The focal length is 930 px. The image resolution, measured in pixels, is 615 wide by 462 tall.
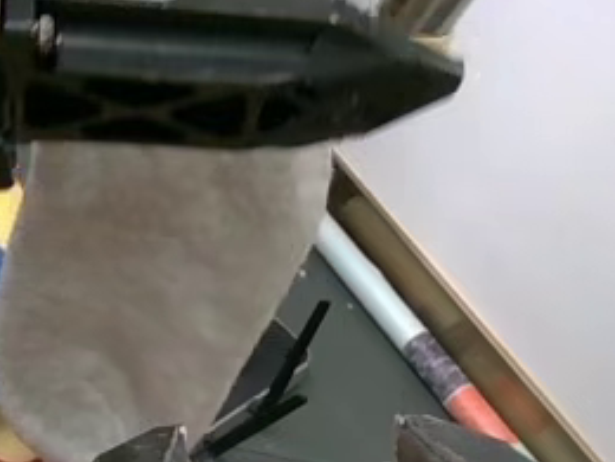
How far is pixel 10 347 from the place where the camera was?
0.888ft

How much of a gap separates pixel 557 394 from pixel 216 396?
95.4 centimetres

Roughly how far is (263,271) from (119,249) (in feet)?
0.13

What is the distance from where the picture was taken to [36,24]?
13.6cm

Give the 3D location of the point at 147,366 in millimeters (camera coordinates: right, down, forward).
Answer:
(-50, 42, 281)

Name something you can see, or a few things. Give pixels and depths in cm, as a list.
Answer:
- light grey sock [145,299]: 25.9 cm

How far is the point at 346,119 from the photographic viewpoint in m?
0.17

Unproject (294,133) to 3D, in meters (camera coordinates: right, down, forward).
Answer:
(-0.003, -0.017, 0.165)

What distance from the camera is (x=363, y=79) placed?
16.0cm

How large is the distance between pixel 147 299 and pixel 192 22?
0.12 metres

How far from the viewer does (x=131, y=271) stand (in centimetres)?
25.1

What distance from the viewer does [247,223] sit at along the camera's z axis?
241 millimetres

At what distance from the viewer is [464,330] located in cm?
124.0

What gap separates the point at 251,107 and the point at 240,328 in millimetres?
125

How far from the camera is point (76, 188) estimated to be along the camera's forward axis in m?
0.23
